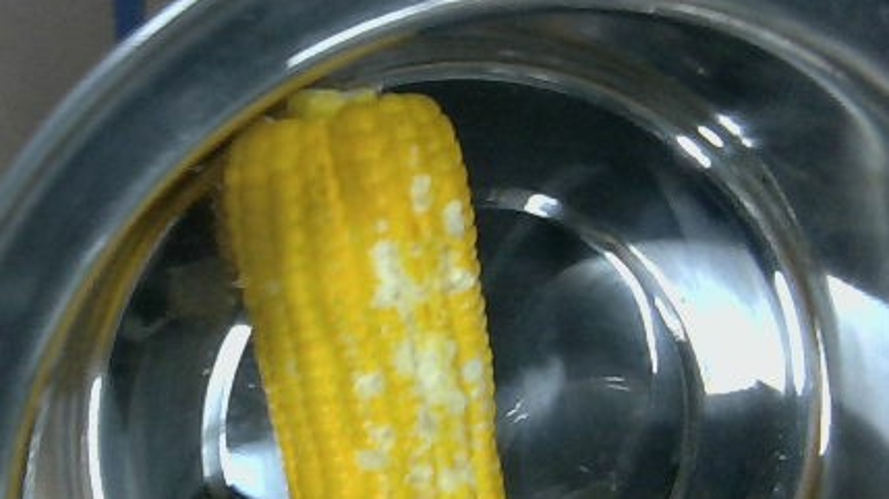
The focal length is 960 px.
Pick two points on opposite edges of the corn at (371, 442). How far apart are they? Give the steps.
Real span ≈ 4.5 cm
Edges: (284, 458), (492, 421)
Apparent span = √((492 - 284)² + (458 - 421)²) = 211 px
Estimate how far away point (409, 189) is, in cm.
18.7
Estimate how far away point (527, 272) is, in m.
0.25
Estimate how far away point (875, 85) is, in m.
0.17
